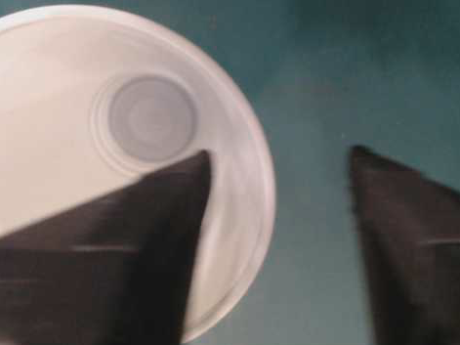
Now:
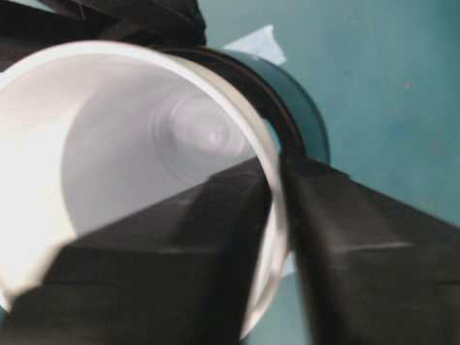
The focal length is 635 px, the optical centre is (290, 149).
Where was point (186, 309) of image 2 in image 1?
on the gripper
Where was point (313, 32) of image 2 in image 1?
out of view
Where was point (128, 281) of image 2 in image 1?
on the gripper
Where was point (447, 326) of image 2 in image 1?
on the gripper
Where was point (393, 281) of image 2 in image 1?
on the gripper
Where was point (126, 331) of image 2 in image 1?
on the gripper
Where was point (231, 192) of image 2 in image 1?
on the gripper
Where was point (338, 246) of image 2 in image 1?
on the gripper
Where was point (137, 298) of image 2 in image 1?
on the gripper
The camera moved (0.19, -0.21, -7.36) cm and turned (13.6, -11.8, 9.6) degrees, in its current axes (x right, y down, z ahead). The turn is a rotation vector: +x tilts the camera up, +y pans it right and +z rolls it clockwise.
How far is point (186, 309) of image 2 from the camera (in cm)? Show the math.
Match in image 1: it moves with the camera, so can't triangulate
Estimated depth ~ 7.9 cm
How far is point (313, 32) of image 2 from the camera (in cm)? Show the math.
Match in image 1: out of view, so can't triangulate
Estimated depth ~ 27.4 cm
